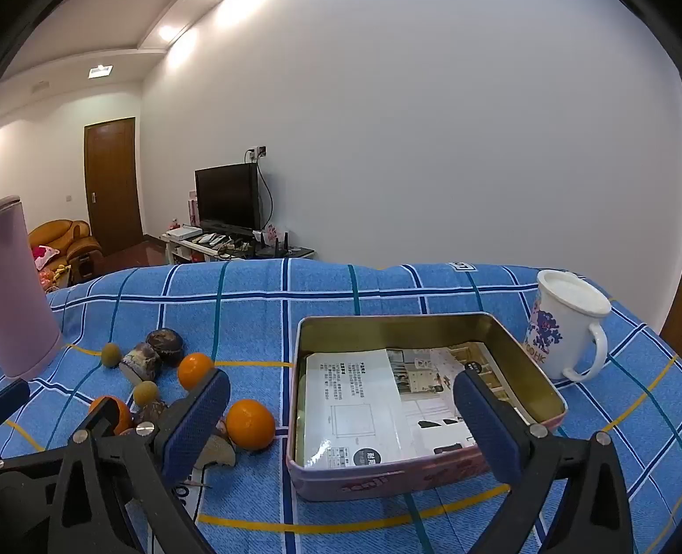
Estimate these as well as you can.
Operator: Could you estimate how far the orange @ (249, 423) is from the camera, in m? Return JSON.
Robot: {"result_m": 0.156}
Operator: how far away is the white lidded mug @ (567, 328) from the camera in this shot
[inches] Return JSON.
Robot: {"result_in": 7.6}
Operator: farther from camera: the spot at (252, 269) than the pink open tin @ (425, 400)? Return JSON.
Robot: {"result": true}
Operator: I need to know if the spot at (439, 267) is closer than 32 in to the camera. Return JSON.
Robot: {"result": true}
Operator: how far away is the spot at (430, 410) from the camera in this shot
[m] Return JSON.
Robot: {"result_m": 0.199}
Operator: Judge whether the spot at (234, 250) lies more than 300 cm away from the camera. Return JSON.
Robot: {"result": false}
